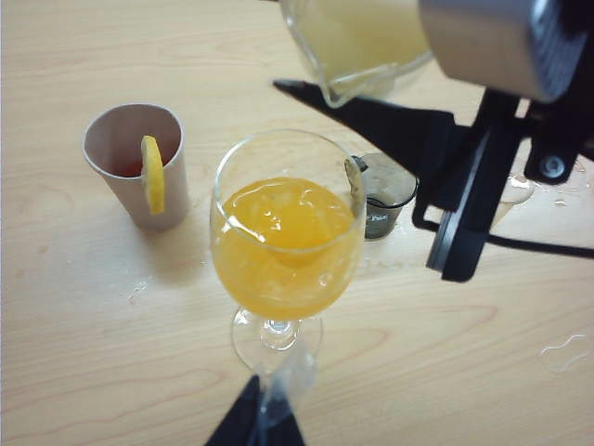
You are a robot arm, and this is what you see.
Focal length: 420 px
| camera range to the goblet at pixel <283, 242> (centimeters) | 18.9 |
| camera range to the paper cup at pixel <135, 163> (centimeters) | 37.4 |
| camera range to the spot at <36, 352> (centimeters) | 32.0 |
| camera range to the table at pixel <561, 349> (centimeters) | 35.6 |
